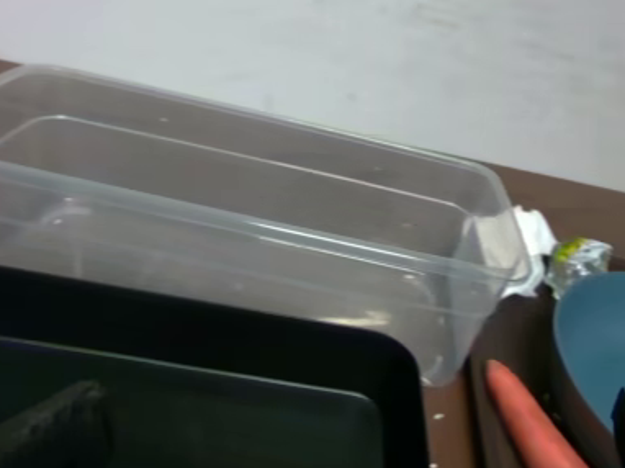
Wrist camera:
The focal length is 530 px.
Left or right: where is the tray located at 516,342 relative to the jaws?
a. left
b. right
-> b
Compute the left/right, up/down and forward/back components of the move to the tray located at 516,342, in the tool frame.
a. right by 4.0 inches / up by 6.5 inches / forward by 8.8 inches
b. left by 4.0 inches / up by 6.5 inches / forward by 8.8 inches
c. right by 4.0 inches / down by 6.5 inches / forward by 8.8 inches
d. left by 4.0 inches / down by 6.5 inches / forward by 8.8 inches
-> c
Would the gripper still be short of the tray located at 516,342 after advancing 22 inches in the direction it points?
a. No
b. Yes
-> a
